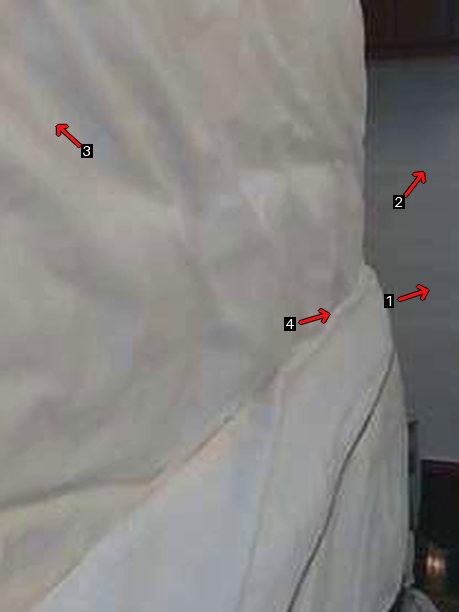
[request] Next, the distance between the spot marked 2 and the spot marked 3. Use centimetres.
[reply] about 300.3 centimeters
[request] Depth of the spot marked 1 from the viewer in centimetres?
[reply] about 345.8 centimeters
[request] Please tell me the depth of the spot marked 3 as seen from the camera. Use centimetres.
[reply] about 51.5 centimeters
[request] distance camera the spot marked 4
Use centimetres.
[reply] about 117.5 centimeters
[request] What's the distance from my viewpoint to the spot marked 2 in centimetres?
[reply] about 336.7 centimeters
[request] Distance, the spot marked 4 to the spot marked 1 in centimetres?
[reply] about 237.0 centimeters
